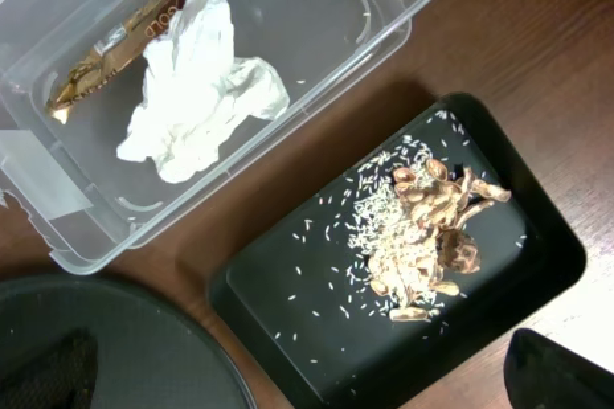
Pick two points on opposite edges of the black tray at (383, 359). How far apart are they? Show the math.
Actual size ≈ 28.5 cm
Edge pixels: (262, 366), (531, 174)
Size in the image = √((531 − 262)² + (366 − 174)²) = 330 px
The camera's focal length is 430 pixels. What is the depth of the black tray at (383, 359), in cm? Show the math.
Depth = focal length × actual size ÷ size in the image = 430 × 28.5 ÷ 330 = 37.1 cm
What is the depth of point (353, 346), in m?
0.390
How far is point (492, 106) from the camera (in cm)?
37.1
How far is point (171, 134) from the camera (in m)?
0.340
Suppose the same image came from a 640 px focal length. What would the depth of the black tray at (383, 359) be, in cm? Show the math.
Depth = focal length × actual size ÷ size in the image = 640 × 28.5 ÷ 330 = 55.3 cm
